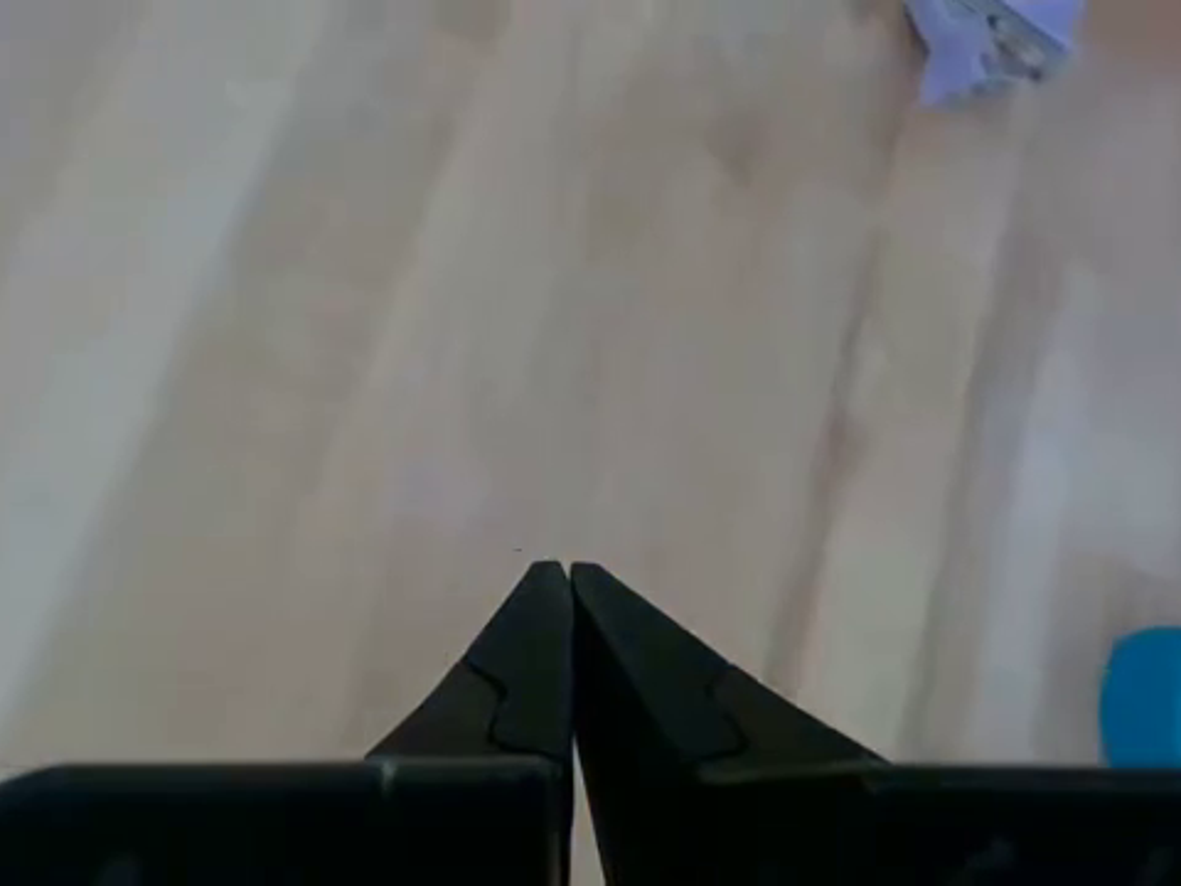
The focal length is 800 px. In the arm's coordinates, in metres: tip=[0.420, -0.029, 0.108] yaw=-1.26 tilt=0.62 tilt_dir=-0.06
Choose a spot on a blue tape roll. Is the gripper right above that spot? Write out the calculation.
Blue tape roll: pixel (1167, 668)
Where the gripper would land: (423, 609)
Offset right in the picture ≈ 0.229 m
Offset up in the picture ≈ -0.018 m
Picture right, in the arm's axes = (cos(yaw), sin(yaw)) = (cos(-1.26), sin(-1.26)) = (0.306, -0.952)
Picture up, in the arm's axes = (-sin(yaw), cos(yaw)) = (0.952, 0.306)
Move = offset right × picture right + offset up × picture up = 0.229 × (0.306, -0.952) + (-0.018) × (0.952, 0.306) = (0.053, -0.224) m
Goal = tip + move = (0.420, -0.029) + (0.053, -0.224) = (0.473, -0.253) m
Distance to move = √(0.053² + (-0.224)²) = 0.230 m
Lined up (within 0.02 m)? 0.230 ≥ 0.02, so no
